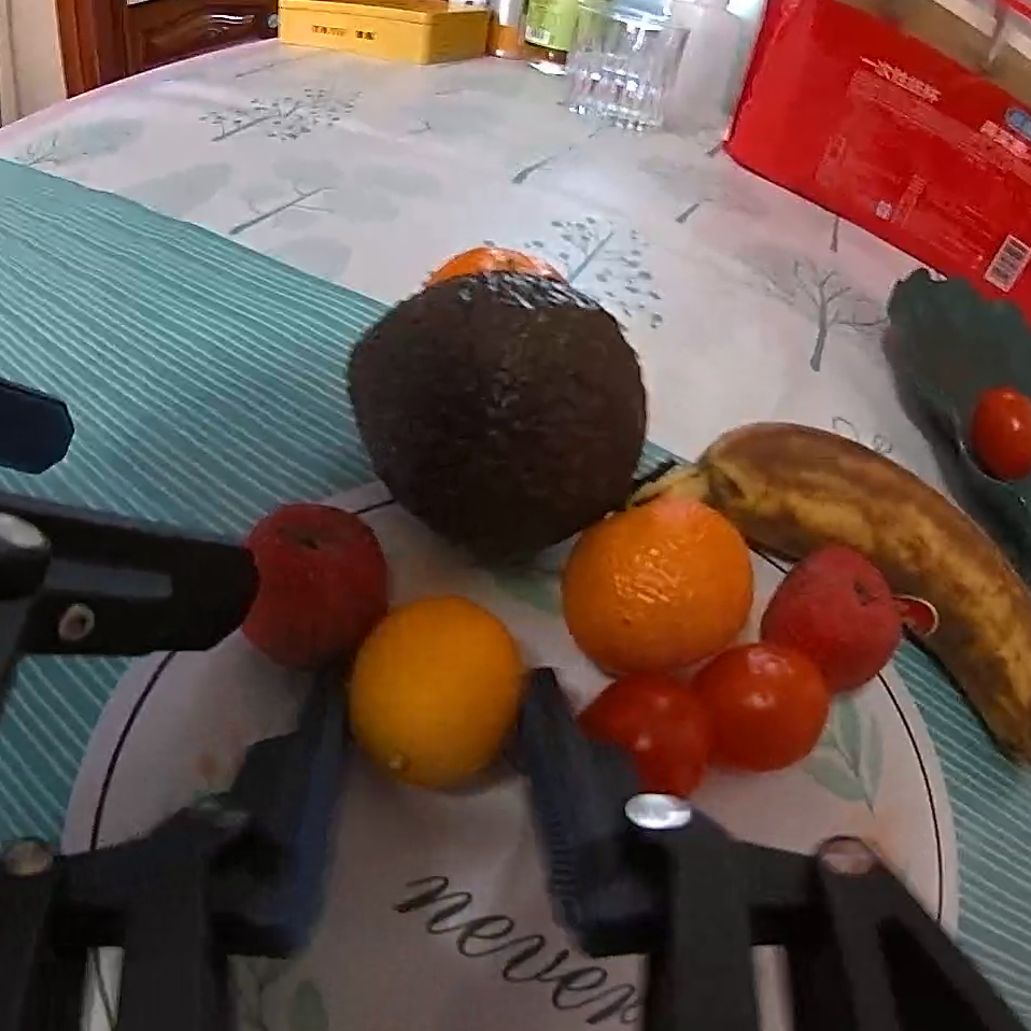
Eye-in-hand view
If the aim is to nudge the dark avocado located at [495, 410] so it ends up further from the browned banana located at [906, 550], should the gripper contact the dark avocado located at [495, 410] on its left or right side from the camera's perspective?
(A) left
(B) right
B
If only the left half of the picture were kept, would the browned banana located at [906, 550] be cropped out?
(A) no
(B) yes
B
